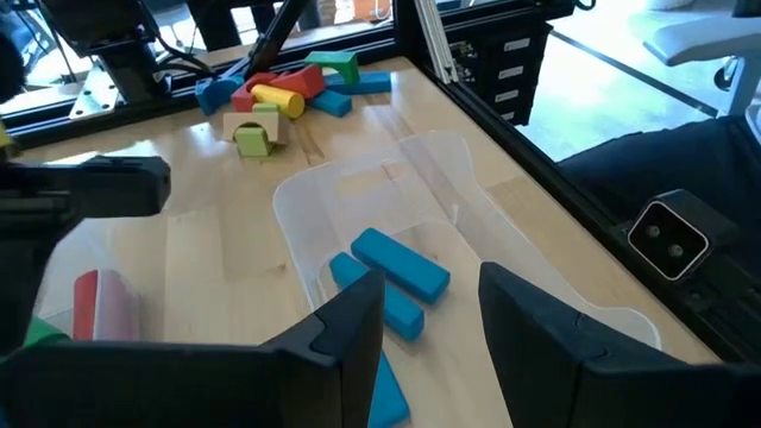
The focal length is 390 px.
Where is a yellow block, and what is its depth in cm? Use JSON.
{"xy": [289, 100], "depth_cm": 43.7}
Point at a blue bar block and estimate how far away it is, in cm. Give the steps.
Pixel: (373, 83)
Endpoints: (326, 85), (390, 81)
Size in pixels = √((390 − 326)² + (85 − 81)²) = 64 px
Actual size ≈ 7.9 cm
Distance = focal length × actual size ÷ size in pixels = 390 × 7.9 ÷ 64 = 48.1 cm
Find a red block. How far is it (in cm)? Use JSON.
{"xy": [304, 82], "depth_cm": 44.5}
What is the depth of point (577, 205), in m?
0.321
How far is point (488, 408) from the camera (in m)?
0.224
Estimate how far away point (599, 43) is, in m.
2.156
